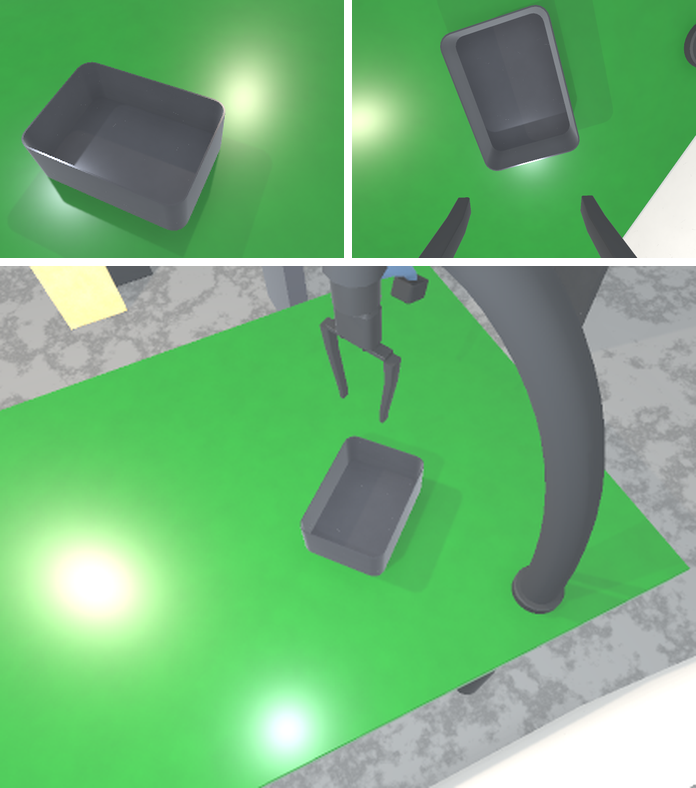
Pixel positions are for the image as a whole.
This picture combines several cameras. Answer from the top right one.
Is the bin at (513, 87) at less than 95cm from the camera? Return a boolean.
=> True
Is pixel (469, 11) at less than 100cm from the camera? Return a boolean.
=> True
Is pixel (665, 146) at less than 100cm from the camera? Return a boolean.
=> True
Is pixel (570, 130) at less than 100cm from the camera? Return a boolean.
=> True
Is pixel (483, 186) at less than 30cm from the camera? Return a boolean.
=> False
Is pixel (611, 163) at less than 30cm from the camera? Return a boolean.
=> False
